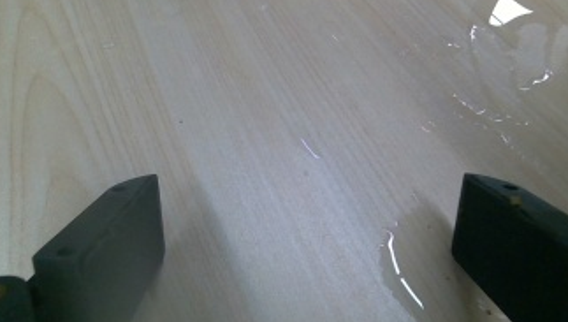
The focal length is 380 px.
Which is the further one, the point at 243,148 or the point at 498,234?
the point at 243,148

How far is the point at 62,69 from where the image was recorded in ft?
0.44

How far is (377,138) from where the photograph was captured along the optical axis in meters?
0.12

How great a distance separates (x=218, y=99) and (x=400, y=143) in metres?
0.06

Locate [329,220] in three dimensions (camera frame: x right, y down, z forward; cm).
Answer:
(1.3, 1.7, 10.7)

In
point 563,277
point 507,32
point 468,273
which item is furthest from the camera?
point 507,32

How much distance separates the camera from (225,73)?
0.444 ft

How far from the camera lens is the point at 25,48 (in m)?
0.14

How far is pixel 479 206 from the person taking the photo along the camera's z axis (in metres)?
0.08

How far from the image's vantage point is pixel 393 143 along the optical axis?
0.397 ft

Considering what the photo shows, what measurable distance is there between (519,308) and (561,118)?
0.08 metres

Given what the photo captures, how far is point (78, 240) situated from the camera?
0.06 metres

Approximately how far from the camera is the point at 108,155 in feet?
0.38

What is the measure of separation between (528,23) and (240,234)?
0.451ft

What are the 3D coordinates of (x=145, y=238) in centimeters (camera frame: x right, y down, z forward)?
(-2.9, 1.6, 8.0)

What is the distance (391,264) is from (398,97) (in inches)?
2.28

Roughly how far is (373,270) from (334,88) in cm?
6.2

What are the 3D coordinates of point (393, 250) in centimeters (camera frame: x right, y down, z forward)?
(2.9, 2.4, 10.3)

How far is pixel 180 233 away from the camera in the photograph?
4.12 inches

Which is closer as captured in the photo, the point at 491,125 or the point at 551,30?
the point at 491,125

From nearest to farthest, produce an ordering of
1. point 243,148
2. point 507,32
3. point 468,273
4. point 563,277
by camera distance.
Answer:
point 563,277 < point 468,273 < point 243,148 < point 507,32

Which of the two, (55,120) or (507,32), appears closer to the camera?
(55,120)

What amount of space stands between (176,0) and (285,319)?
0.423 ft
